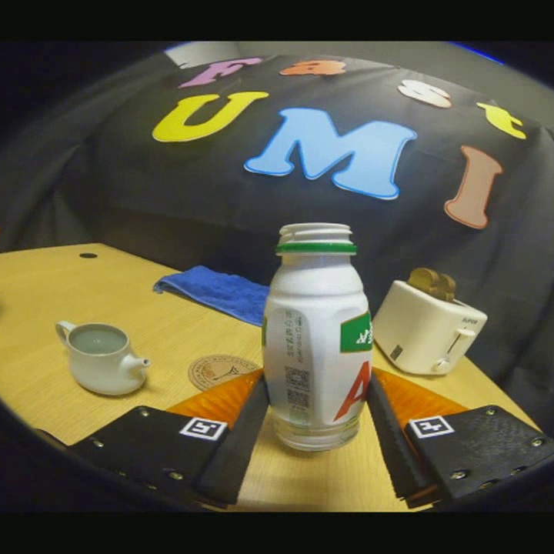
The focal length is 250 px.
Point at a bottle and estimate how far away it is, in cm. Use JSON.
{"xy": [315, 314], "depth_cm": 10.5}
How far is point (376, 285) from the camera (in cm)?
58.1
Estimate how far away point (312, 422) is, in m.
0.119
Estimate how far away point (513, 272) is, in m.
0.550
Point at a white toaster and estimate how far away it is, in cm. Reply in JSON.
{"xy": [435, 347], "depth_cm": 35.4}
